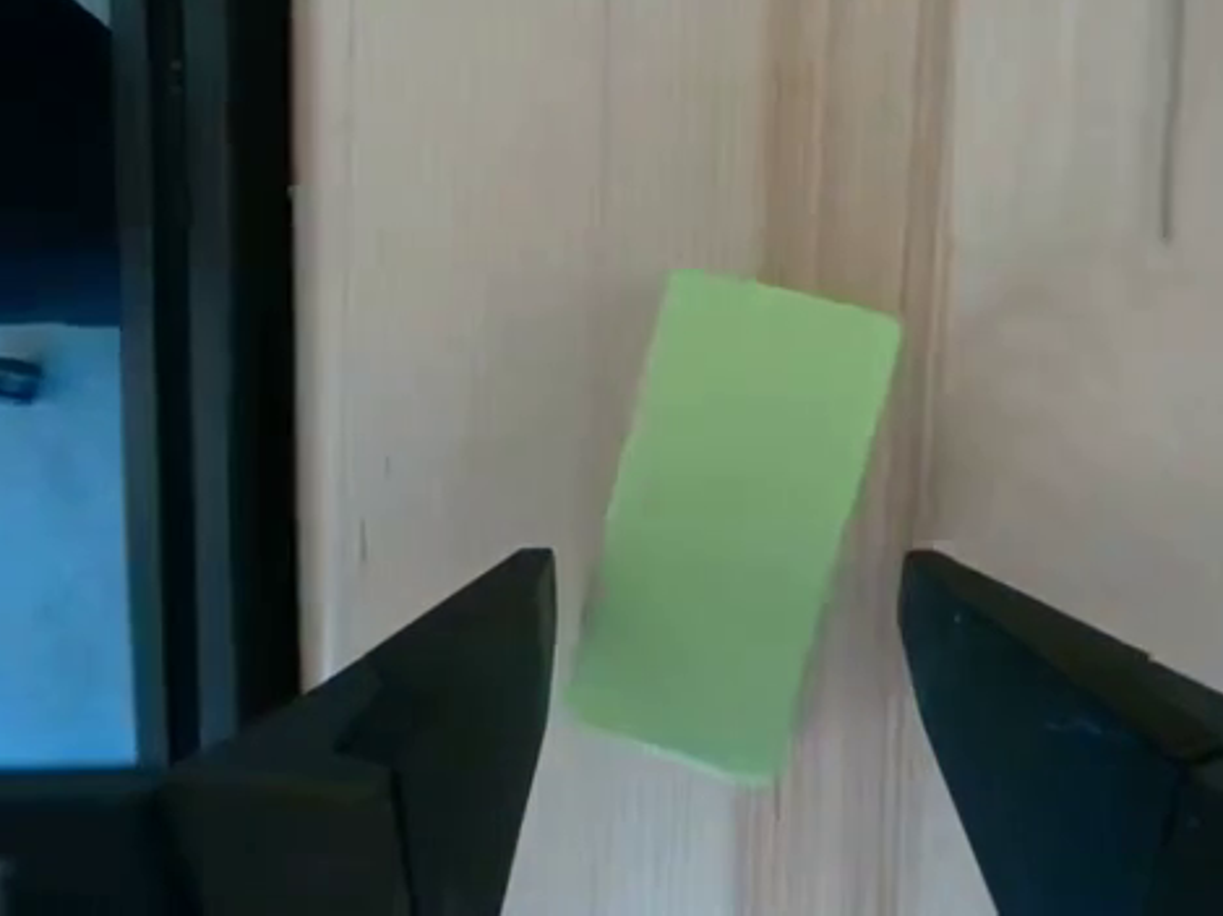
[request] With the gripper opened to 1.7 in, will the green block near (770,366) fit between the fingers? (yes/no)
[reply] Yes
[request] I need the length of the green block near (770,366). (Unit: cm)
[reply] 5.8 cm
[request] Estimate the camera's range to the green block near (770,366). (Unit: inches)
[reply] 4.0 in
